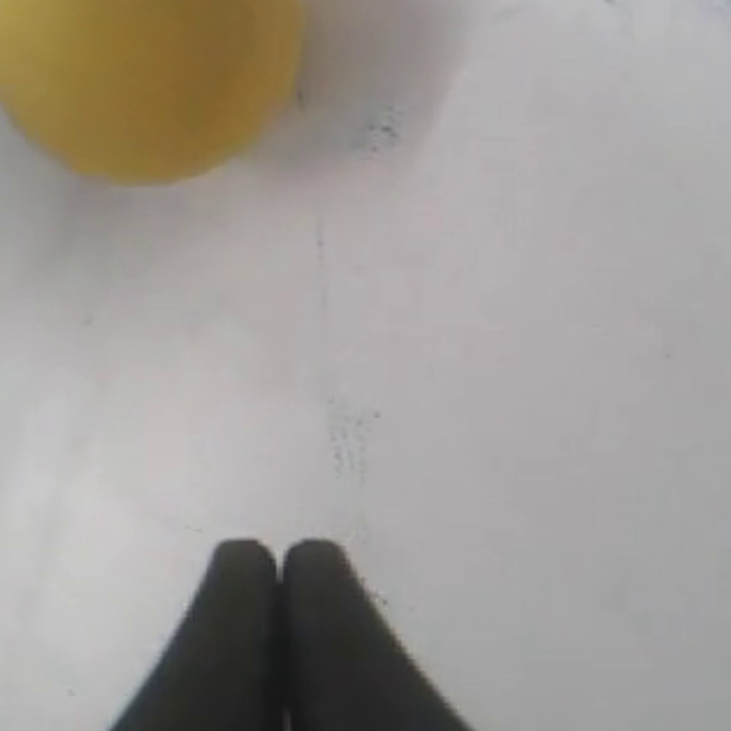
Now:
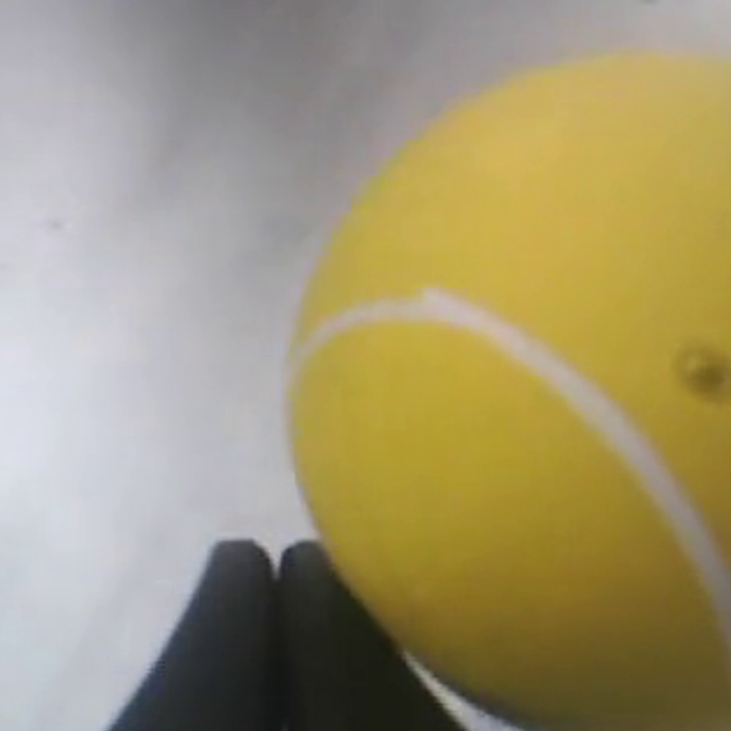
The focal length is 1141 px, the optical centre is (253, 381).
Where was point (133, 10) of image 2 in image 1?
[140, 227]
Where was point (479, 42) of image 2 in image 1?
[323, 222]
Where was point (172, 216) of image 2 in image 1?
[170, 341]
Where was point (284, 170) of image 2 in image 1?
[230, 305]
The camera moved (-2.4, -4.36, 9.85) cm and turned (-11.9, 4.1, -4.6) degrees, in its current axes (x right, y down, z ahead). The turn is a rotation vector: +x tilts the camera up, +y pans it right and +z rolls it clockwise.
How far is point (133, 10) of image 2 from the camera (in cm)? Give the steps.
Same point in image 1: (140, 227)
Lens distortion: small
Without the rotation = (140, 227) rotated by (11.9, -4.1, 4.6) degrees = (72, -40)
Parallax in x = 72 − 133 = -61 px
Pixels from centre = 72 − 253 = -181 px
Depth = (focal length × move right − pixels from centre × move ahead) ÷ parallax = (1141 × (-2.4) − (-181) × 9.85) ÷ (-61) = (-2738.4 − (-1782.85)) ÷ (-61) = -955.55 ÷ (-61) = 15.7 cm
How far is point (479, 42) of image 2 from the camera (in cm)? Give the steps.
Same point in image 1: (323, 222)
Lens distortion: small
Without the rotation = (323, 222) rotated by (11.9, -4.1, 4.6) degrees = (266, -26)
Parallax in x = 266 − 479 = -213 px
Pixels from centre = 266 − 253 = 13 px
Depth = (focal length × move right − pixels from centre × move ahead) ÷ parallax = (1141 × (-2.4) − 13 × 9.85) ÷ (-213) = (-2738.4 − 128.05) ÷ (-213) = -2866.45 ÷ (-213) = 13.5 cm
